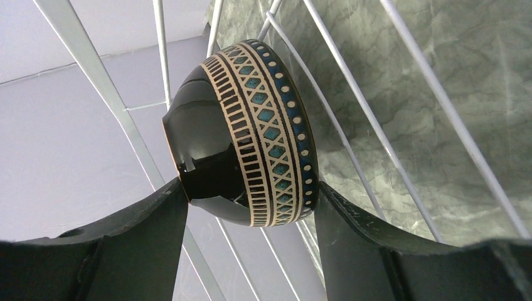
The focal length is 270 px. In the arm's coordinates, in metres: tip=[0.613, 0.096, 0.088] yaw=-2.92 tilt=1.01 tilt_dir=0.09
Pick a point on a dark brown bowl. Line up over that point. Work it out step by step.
Dark brown bowl: at (251, 125)
Where the gripper would land: (341, 142)
Offset right in the image ≈ 0.008 m (measured in the arm's xy plane; from this camera angle, the point appears left of the landing spot)
Offset up in the image ≈ 0.048 m
Image right, in the arm's axes = (cos(yaw), sin(yaw)) = (cos(-2.92), sin(-2.92)) = (-0.976, -0.220)
Image up, in the arm's axes = (-sin(yaw), cos(yaw)) = (0.220, -0.976)
Move = offset right * image right + offset up * image up = 0.008 * (-0.976, -0.220) + 0.048 * (0.220, -0.976) = (0.003, -0.049) m
Target = tip + move = (0.613, 0.096) + (0.003, -0.049) = (0.616, 0.047) m
Distance to move = sqrt(0.003^2 + (-0.049)^2) = 0.049 m
Lined up to begin with (within 0.02 m)? 0.049 >= 0.02, so no
